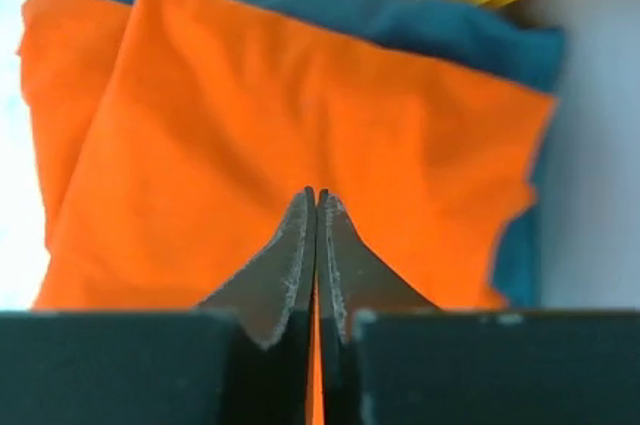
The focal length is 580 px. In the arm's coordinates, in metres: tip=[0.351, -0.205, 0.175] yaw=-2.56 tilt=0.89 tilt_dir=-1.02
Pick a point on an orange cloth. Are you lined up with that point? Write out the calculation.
Orange cloth: pixel (188, 106)
Spot straight below the gripper: (312, 185)
Offset right in the image ≈ -0.051 m
Offset up in the image ≈ 0.032 m
Image right, in the arm's axes = (cos(yaw), sin(yaw)) = (cos(-2.56), sin(-2.56)) = (-0.836, -0.549)
Image up, in the arm's axes = (-sin(yaw), cos(yaw)) = (0.549, -0.836)
Move = offset right × image right + offset up × image up = -0.051 × (-0.836, -0.549) + 0.032 × (0.549, -0.836) = (0.060, 0.001) m
Goal = tip + move = (0.351, -0.205) + (0.060, 0.001) = (0.411, -0.204) m
Distance to move = √(0.060² + 0.001²) = 0.060 m
Lined up (within 0.02 m)? 0.060 ≥ 0.02, so no
